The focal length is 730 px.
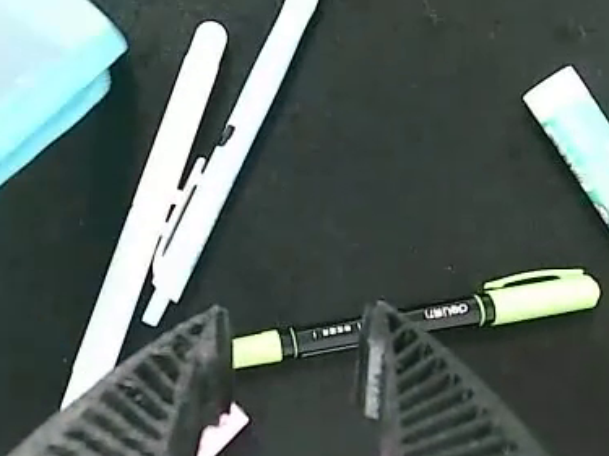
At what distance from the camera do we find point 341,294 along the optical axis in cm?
25.2

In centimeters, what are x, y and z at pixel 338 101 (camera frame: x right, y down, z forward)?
(1.2, -4.6, 26.8)

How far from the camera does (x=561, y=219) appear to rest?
270mm

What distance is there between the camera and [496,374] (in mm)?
253

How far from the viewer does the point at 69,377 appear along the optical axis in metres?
0.235

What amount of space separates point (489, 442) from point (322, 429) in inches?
5.86

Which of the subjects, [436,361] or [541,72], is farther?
[541,72]

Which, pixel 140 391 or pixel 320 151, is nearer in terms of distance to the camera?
pixel 140 391

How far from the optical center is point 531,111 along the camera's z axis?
0.278 metres

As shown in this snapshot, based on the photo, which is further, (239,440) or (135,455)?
(239,440)

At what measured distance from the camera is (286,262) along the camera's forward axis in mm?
252

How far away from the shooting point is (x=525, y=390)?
253mm

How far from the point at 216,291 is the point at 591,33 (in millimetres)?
177

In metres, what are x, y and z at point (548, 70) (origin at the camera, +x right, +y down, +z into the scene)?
(0.093, -0.060, 0.282)

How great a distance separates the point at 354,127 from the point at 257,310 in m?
0.076

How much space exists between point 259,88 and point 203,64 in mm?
21

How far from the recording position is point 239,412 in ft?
0.775

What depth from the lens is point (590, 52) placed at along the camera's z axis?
11.24 inches

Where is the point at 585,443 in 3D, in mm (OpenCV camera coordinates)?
(97, 75, 253)

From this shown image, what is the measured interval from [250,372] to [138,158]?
83 mm

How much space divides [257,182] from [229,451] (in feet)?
0.300
